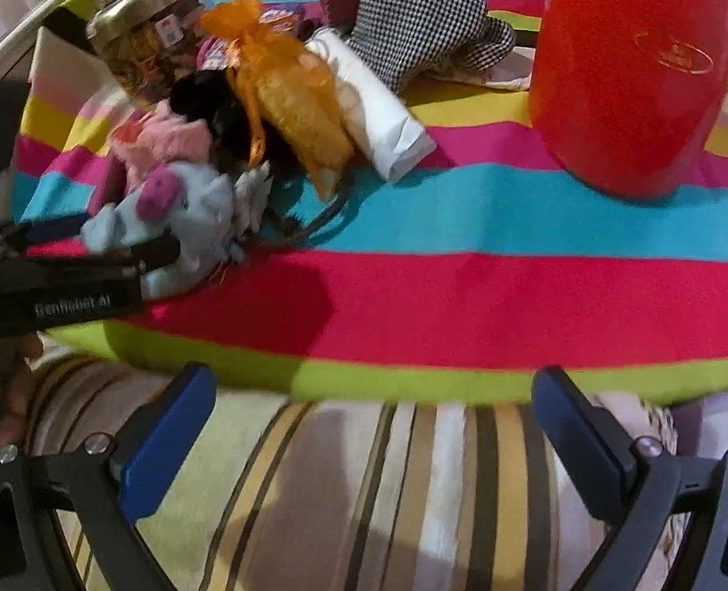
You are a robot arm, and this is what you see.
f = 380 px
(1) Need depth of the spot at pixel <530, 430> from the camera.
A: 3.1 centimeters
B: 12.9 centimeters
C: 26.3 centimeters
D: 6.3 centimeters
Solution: B
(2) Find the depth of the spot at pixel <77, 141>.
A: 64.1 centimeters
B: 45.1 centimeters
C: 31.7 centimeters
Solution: C
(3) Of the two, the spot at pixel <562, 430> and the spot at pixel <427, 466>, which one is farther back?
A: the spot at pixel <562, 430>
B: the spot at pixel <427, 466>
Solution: B
